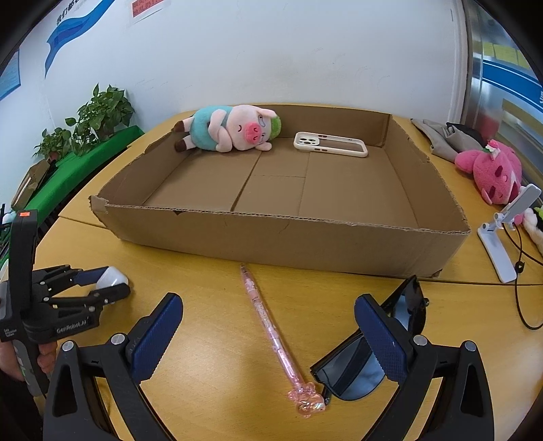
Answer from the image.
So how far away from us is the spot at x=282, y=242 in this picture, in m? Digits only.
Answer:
0.172
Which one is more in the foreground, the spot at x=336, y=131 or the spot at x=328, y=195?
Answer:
spot at x=328, y=195
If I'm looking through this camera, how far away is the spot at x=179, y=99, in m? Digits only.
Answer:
0.813
